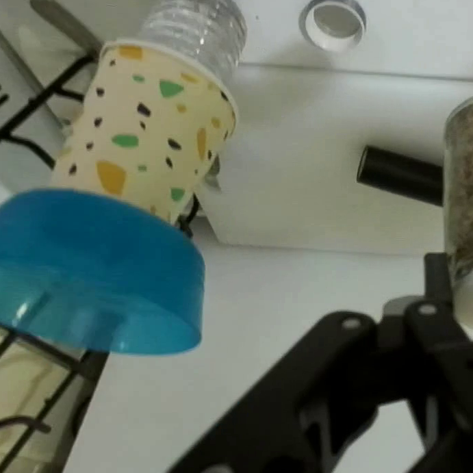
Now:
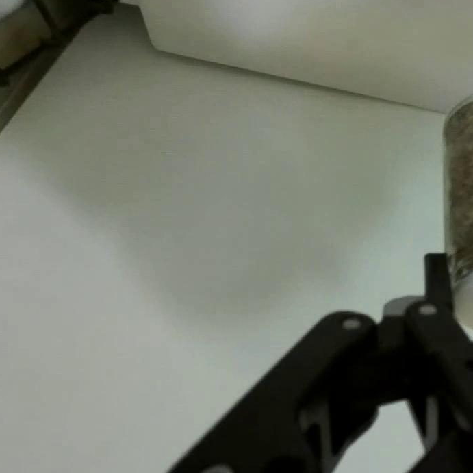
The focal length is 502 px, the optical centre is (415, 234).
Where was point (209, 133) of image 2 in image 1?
[271, 308]
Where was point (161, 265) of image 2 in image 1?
hidden
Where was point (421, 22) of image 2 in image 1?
[433, 208]
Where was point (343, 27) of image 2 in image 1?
[371, 215]
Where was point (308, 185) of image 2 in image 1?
hidden
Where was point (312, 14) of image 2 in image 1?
[344, 211]
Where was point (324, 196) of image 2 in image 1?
hidden
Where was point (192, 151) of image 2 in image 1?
[261, 328]
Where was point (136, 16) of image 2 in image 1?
[195, 207]
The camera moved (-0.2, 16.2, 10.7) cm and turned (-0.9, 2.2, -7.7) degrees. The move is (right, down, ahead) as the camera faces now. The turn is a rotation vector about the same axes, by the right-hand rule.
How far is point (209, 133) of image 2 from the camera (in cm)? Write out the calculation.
Match in image 1: (271, 308)
Lens distortion: small
Corrected for the turn = (271, 308) rotated by (0.9, -2.2, 7.7) degrees = (242, 279)
Shift in y = 279 - 133 = 146 px
Pixels from centre = 279 - 234 = 45 px
Depth = (focal length * move down - pixels from centre * move ahead) / shift = (502 * 16.2 - 45 * 10.7) / 146 = (8132.4 - 481.5) / 146 = 7650.9 / 146 = 52.4 cm
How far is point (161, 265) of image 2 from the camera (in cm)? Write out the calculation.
Match in image 1: hidden, so can't triangulate
Depth by eye: about 43.9 cm
